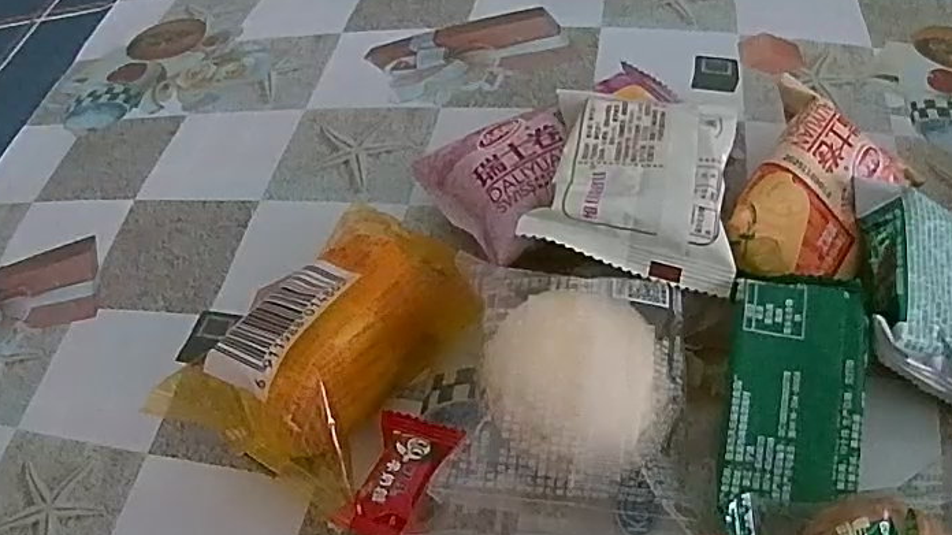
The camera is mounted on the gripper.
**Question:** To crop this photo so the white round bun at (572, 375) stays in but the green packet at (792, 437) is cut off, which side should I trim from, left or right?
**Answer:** right

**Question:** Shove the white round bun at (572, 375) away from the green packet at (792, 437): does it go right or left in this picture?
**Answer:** left

